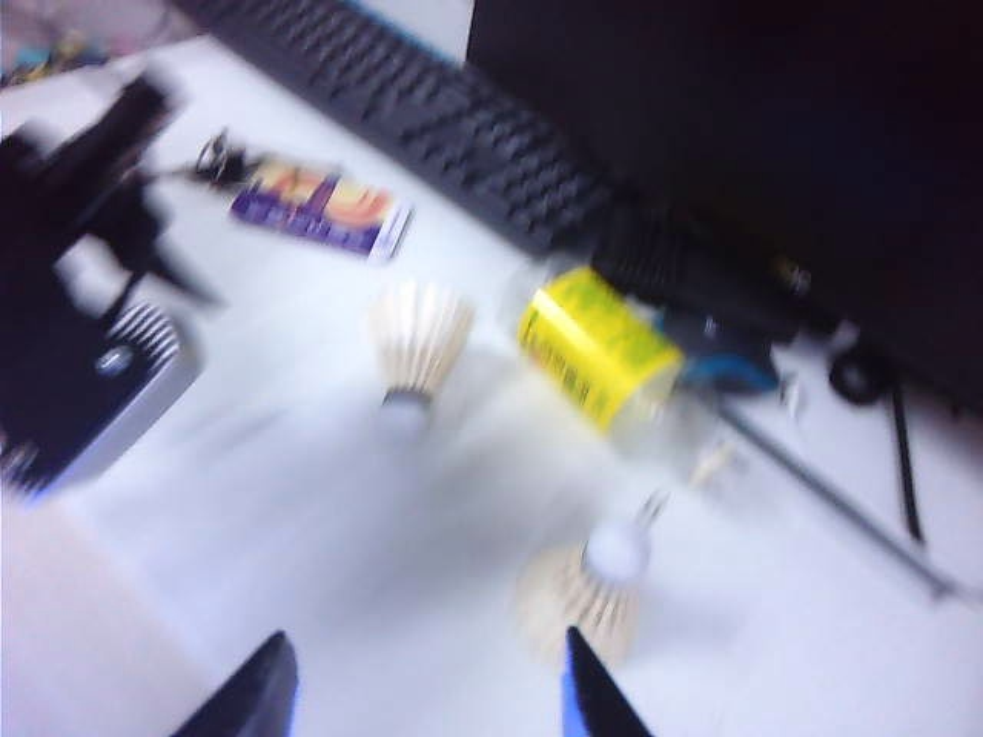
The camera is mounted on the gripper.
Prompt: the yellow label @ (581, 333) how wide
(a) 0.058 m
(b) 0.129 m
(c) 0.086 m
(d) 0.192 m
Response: a

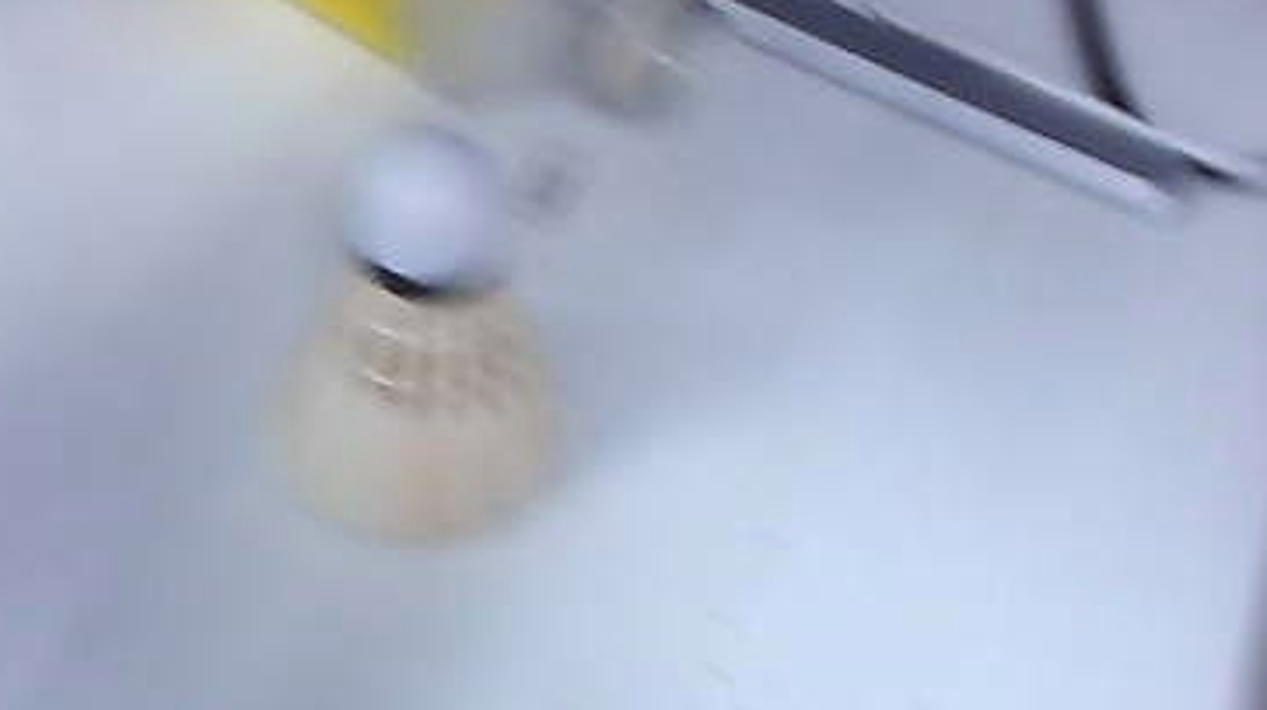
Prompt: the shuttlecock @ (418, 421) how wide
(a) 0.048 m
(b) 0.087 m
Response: a

